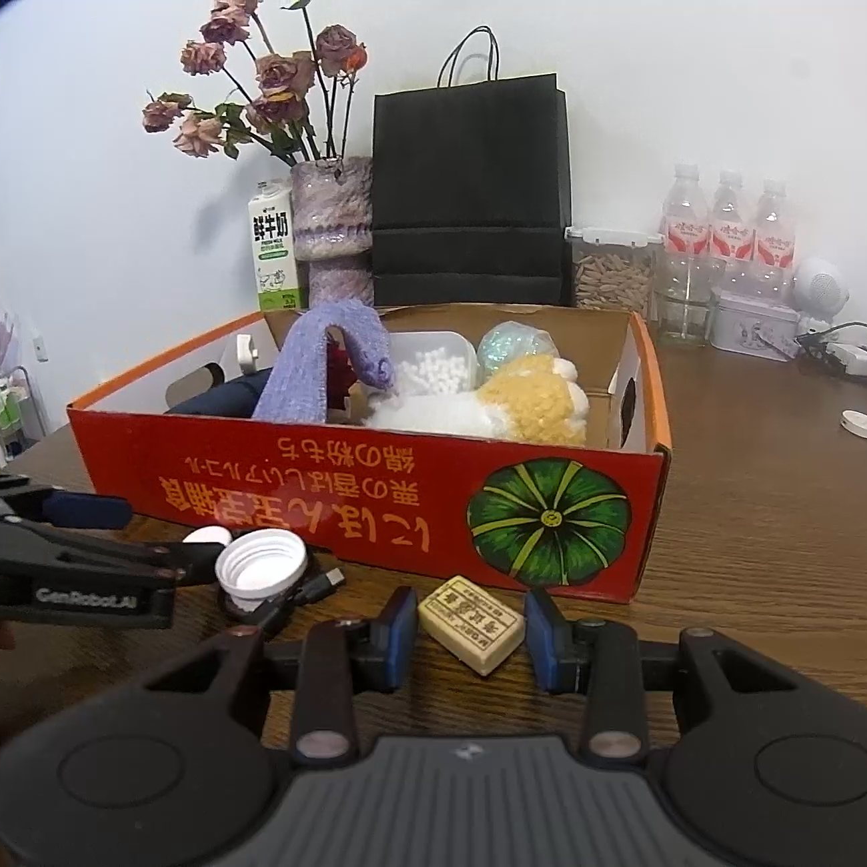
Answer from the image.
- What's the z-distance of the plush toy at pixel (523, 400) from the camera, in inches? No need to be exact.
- Approximately 9 in
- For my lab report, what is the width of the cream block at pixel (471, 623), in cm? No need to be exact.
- Approximately 2 cm
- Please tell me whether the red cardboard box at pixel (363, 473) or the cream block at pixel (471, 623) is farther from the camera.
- The red cardboard box
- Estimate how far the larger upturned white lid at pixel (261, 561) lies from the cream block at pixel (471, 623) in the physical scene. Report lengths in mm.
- Approximately 98 mm
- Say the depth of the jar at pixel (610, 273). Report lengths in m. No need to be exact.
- Approximately 0.53 m
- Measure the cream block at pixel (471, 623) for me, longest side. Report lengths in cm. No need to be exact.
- Approximately 3 cm
